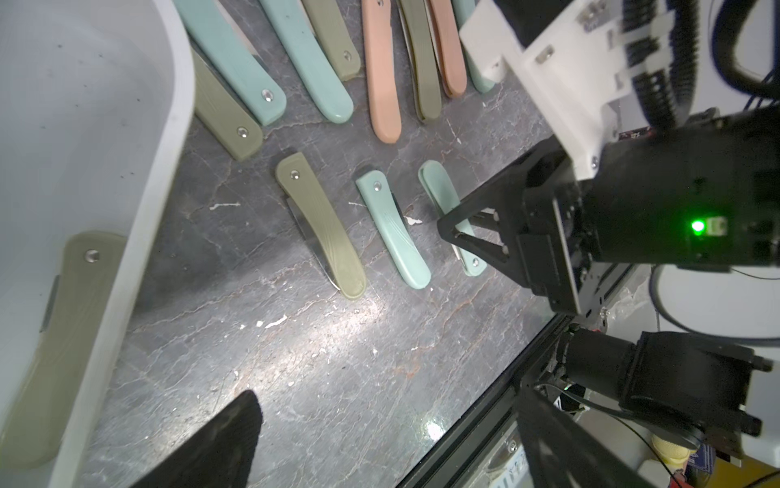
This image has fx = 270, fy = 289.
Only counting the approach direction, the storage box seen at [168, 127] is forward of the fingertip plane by 1.5 inches.
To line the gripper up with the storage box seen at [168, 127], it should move 3.0 inches left and 3.2 inches up.
